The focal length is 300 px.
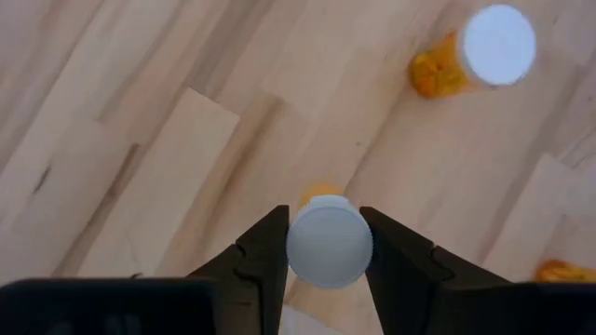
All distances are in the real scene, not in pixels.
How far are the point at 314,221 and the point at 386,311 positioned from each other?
31mm

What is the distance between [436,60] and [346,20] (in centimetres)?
7.0

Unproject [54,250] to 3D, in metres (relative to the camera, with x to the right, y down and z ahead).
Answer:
(-0.162, 0.053, 0.197)

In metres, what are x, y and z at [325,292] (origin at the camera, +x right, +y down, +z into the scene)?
(0.020, 0.094, 0.231)

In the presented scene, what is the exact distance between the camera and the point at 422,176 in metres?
0.24

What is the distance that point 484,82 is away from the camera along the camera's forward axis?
17.0cm

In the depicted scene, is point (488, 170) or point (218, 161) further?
point (488, 170)

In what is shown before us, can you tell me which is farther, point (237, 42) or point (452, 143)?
point (452, 143)

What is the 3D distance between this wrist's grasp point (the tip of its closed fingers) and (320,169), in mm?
116

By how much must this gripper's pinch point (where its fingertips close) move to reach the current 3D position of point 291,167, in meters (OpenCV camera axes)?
(-0.016, -0.021, 0.111)

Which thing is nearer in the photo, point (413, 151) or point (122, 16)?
point (122, 16)

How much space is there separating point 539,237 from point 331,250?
0.869 feet

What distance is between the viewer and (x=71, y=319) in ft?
0.12

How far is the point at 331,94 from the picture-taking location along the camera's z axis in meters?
0.22

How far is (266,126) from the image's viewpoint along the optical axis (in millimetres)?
215

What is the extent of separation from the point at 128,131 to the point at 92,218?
6.3 cm

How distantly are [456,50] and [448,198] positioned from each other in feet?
0.39

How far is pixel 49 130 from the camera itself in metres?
0.19

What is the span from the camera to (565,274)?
0.25 meters

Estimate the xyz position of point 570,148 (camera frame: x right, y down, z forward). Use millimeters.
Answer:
(235, -19, 259)

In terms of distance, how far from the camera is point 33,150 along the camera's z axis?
0.19 m

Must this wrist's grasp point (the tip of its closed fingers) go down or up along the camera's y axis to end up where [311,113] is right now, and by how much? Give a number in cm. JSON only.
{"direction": "up", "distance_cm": 6.0}

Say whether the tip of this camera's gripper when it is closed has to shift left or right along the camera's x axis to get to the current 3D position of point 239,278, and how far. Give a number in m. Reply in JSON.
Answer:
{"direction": "left", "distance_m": 0.022}

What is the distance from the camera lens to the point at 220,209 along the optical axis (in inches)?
8.42
